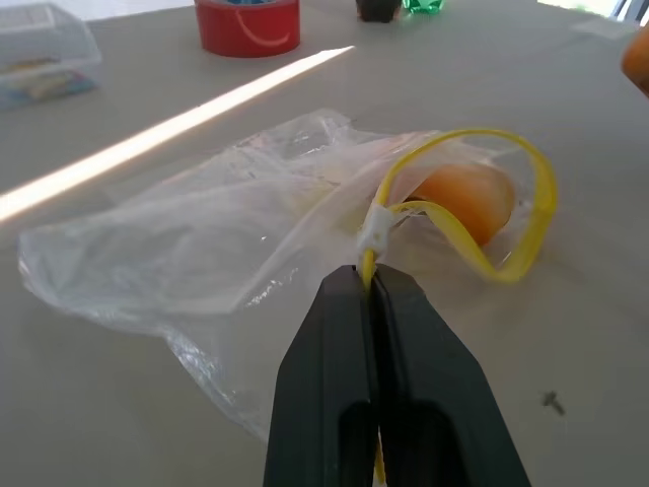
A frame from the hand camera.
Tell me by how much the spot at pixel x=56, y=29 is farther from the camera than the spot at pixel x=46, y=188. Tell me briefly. by 136 millimetres
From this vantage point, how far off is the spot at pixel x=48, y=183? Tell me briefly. 243 millimetres or so.
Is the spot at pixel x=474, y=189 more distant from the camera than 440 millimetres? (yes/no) no
